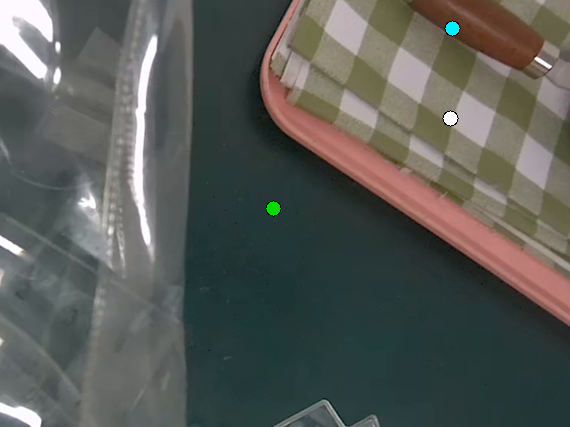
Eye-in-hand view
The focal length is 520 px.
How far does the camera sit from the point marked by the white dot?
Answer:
The point marked by the white dot sits about 35.6 centimetres away.
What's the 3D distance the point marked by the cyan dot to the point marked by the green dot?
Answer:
My estimate is 15.3 centimetres.
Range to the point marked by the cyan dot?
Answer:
Looks like 35.6 centimetres.
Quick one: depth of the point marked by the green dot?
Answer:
It's about 30.5 centimetres away.
